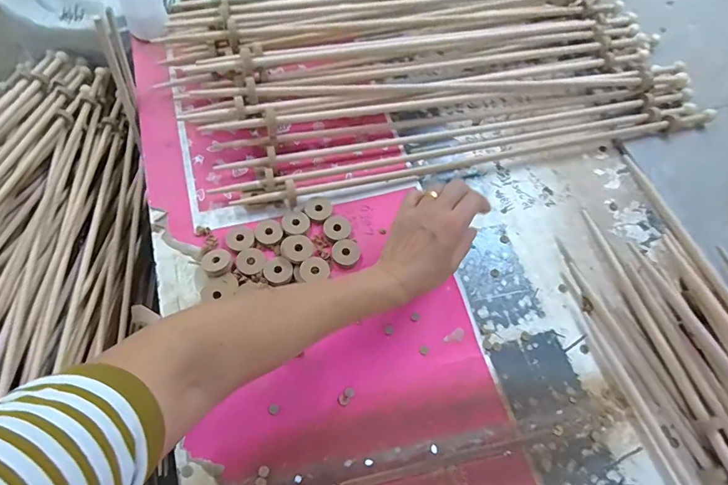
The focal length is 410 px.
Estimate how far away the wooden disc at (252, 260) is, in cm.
49.3
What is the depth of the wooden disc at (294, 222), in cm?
51.5
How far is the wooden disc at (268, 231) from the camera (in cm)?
51.1
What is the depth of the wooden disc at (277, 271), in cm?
49.0
